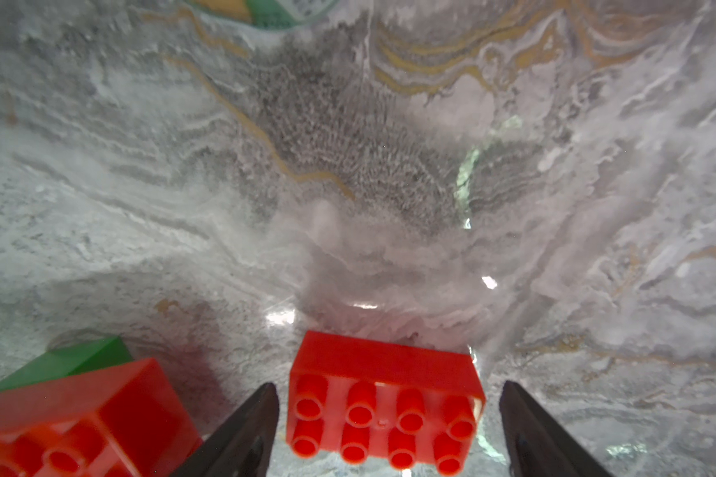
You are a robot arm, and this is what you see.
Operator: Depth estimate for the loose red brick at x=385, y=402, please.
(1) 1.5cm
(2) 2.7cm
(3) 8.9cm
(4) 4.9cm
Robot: 3
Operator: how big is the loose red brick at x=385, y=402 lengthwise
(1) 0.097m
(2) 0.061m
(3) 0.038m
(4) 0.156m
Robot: 2
